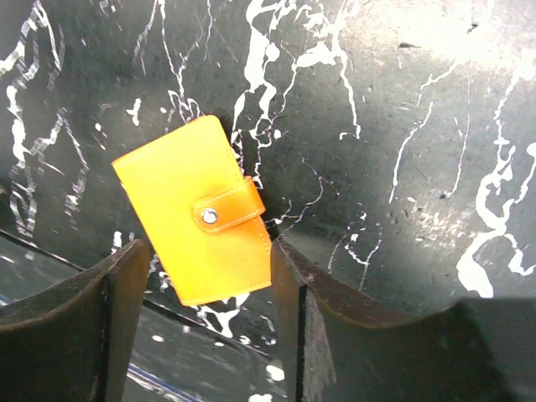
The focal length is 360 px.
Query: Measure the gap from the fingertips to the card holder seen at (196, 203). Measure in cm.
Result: 6.6
